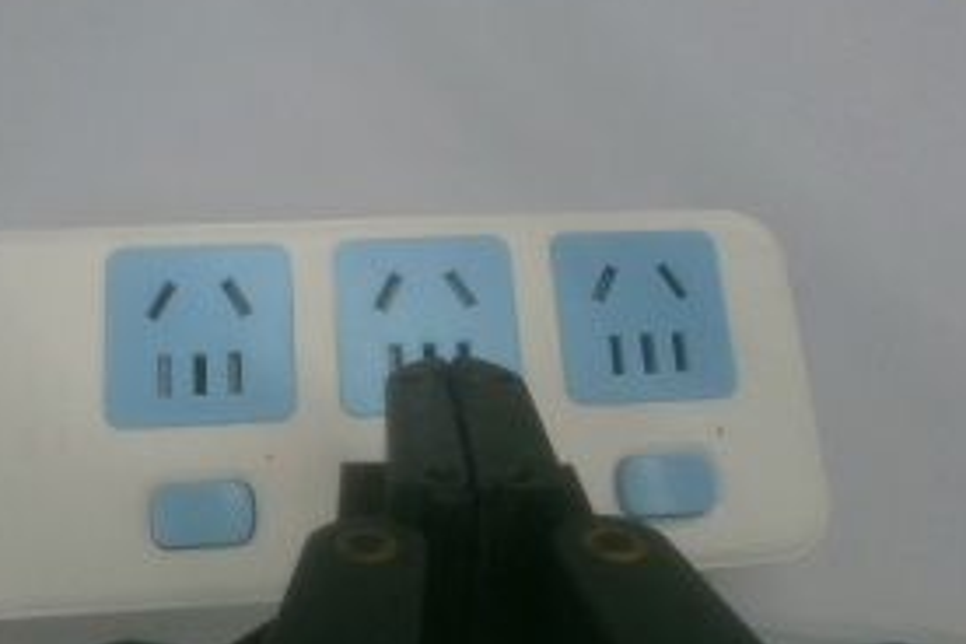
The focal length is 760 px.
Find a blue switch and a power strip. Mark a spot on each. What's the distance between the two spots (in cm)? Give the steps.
Blue switch: at (204, 512), depth ≈ 13.3 cm
Power strip: at (155, 362), depth ≈ 13.8 cm
Gap across the image ≈ 2.8 cm
Depth gap = 13.8 - 13.3 = 0.5 cm
Distance = √(gap across the image² + depth gap²) = √(2.8² + 0.5²) = 2.8 cm
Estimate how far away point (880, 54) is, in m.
0.200
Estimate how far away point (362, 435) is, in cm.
13.8
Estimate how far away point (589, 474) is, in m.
0.140
